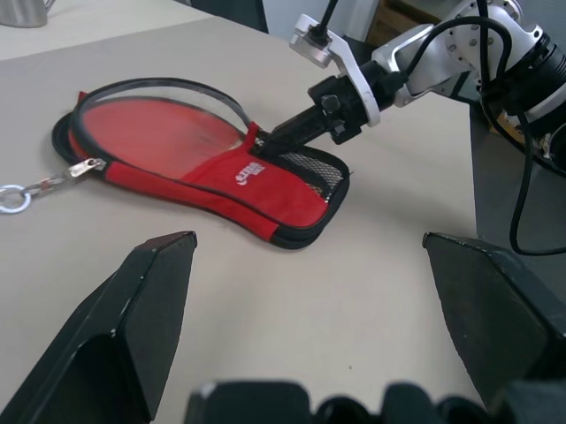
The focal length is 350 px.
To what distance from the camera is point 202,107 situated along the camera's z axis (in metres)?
0.40

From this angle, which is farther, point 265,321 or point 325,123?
point 325,123

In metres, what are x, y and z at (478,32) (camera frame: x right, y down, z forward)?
(0.156, -0.148, 0.276)

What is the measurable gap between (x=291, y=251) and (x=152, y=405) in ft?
0.72

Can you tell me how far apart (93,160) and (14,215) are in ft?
0.22

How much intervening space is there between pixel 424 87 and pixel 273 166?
0.515 ft

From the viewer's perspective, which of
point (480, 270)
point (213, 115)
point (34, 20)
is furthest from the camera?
point (34, 20)

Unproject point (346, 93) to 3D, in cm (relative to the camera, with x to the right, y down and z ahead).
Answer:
(5.4, -10.6, 29.9)

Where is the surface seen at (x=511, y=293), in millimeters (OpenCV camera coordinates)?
(43, 15, 66)

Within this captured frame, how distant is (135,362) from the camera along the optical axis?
62 millimetres

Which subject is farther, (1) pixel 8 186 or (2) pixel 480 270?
(1) pixel 8 186

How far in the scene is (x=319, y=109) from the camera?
316 mm

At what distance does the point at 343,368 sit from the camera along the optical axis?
0.725 feet

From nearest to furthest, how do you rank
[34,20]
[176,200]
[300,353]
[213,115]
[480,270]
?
[480,270], [300,353], [176,200], [213,115], [34,20]

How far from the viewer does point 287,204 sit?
0.986 ft

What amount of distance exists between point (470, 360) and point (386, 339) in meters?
0.18

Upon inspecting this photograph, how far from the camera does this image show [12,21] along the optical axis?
506 mm

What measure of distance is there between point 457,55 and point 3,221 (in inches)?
14.82

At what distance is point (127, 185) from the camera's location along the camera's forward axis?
26.9cm

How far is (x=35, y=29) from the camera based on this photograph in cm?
51.5

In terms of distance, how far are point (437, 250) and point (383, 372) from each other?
0.523ft

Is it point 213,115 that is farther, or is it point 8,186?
point 213,115

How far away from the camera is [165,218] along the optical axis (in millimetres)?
277
